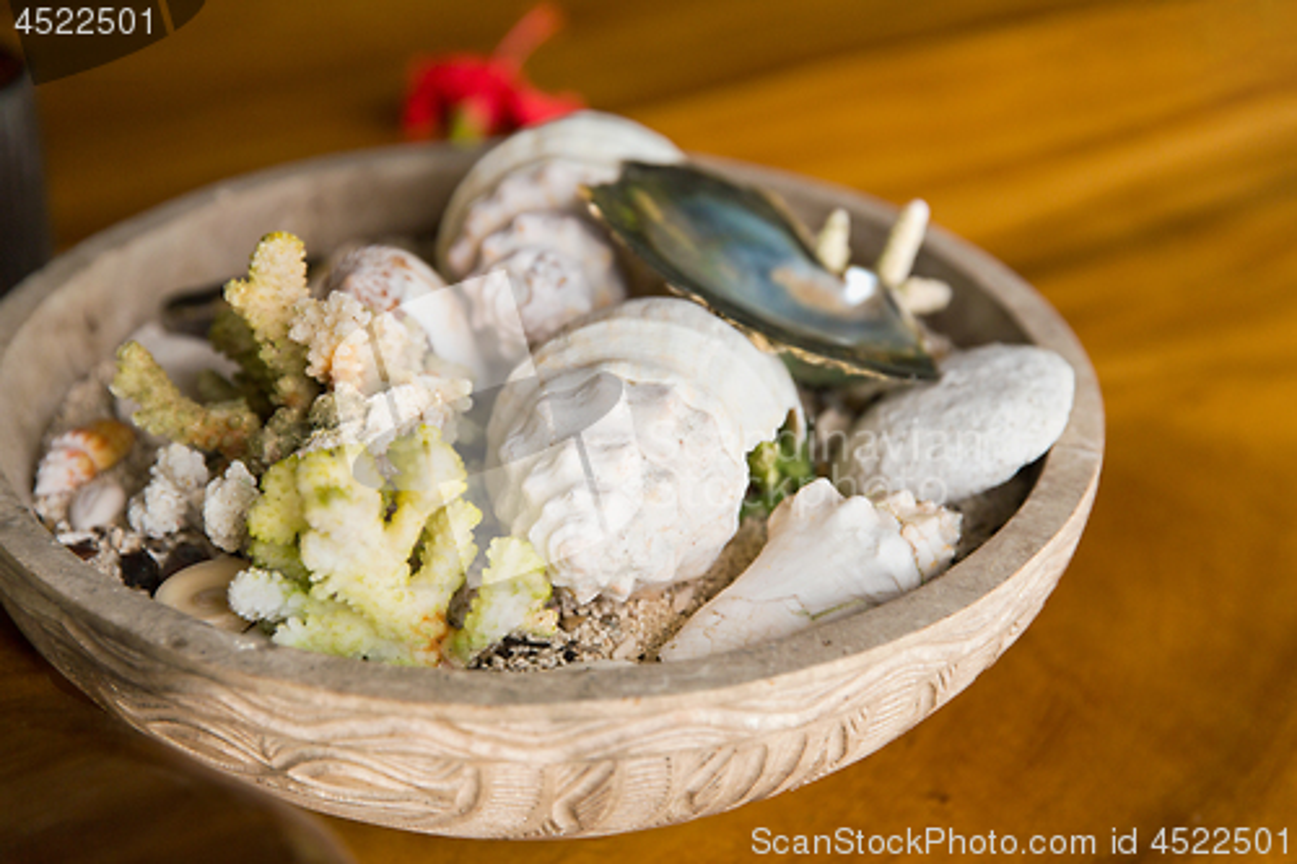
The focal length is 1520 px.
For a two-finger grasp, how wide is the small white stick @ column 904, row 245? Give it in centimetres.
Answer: 0.9 cm
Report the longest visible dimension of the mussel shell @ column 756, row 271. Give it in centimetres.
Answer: 10.4 cm
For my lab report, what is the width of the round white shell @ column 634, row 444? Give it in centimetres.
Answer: 6.9 cm
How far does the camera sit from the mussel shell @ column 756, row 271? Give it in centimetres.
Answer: 41.7 cm
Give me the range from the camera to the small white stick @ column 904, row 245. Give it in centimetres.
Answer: 44.8 cm
